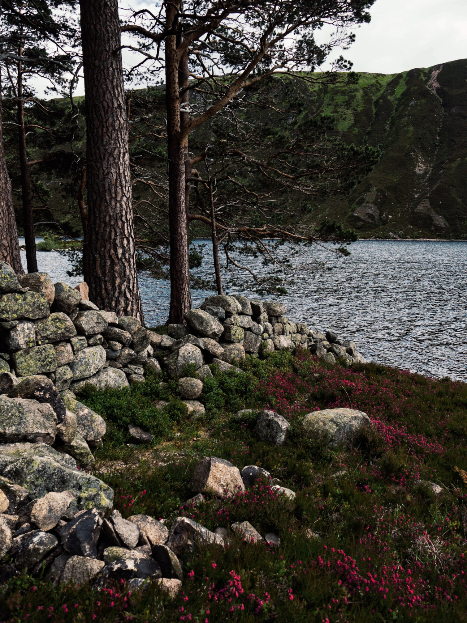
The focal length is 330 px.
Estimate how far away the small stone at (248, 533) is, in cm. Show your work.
Edge pixels: (236, 521), (256, 542)
Physical size ≈ 34.6 cm
Size in the image = √((256 − 236)² + (542 − 521)²) = 29 px
Distance from the camera = focal length × physical size ÷ size in the image = 330 × 34.6 ÷ 29 = 393.7 cm
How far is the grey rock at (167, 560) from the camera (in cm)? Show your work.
Edge pixels: (161, 544), (178, 579)
Physical size ≈ 36.7 cm
Size in the image = √((178 − 161)² + (579 − 544)²) = 39 px
Distance from the camera = focal length × physical size ÷ size in the image = 330 × 36.7 ÷ 39 = 310.5 cm
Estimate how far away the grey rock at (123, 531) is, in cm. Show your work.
Edge pixels: (109, 518), (138, 540)
Physical size ≈ 36.2 cm
Size in the image = √((138 − 109)² + (540 − 518)²) = 36 px
Distance from the camera = focal length × physical size ÷ size in the image = 330 × 36.2 ÷ 36 = 331.8 cm
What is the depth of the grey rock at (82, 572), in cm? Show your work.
Edge pixels: (65, 565), (104, 565)
Physical size ≈ 33.2 cm
Size in the image = 104 − 65 = 39 px
Distance from the camera = focal length × physical size ÷ size in the image = 330 × 33.2 ÷ 39 = 280.9 cm
